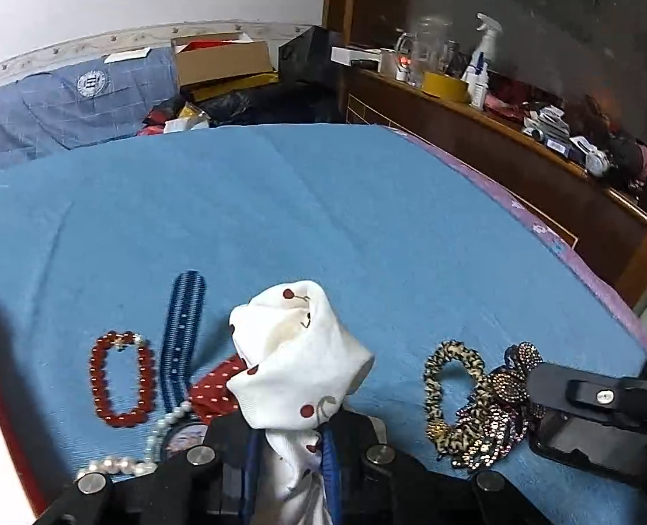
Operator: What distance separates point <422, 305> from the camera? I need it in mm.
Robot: 272 millimeters
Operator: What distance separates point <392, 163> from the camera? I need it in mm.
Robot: 514 millimeters
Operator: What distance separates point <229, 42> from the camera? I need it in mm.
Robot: 1293 millimeters
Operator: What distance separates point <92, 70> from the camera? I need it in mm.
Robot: 1123 millimeters
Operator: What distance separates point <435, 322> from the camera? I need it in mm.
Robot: 259 millimeters
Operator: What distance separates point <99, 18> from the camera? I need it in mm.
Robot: 1130 millimeters
